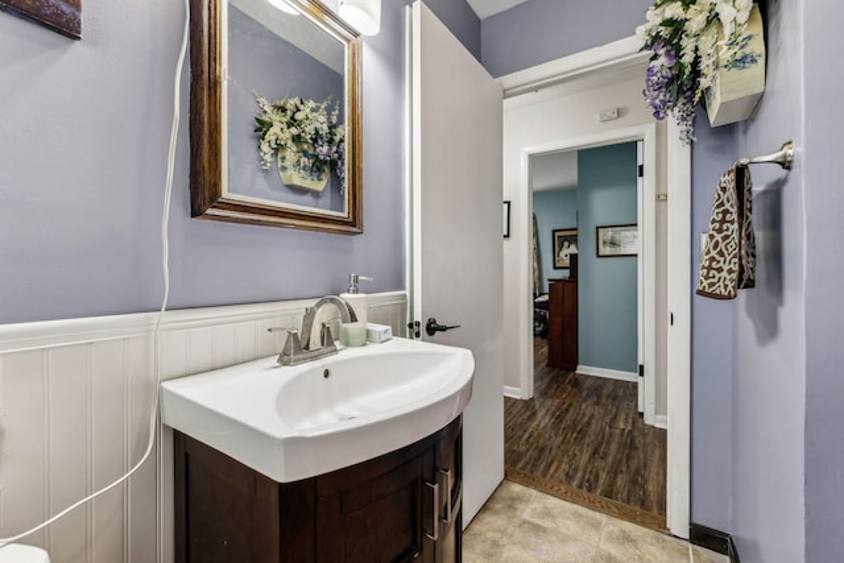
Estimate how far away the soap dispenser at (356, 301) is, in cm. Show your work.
Edges: (364, 275), (358, 321)
Real size: about 13.7 cm
Apparent size = sqrt((364 - 358)^2 + (321 - 275)^2) = 46 px
Focal length: about 360 px
Distance = focal length * real size / apparent size = 360 * 13.7 / 46 = 107.2 cm
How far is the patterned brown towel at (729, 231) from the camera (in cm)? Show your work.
Edges: (743, 163), (723, 299)
Real size: about 39.6 cm
Apparent size = sqrt((743 - 723)^2 + (299 - 163)^2) = 137 px
Distance = focal length * real size / apparent size = 360 * 39.6 / 137 = 104.1 cm
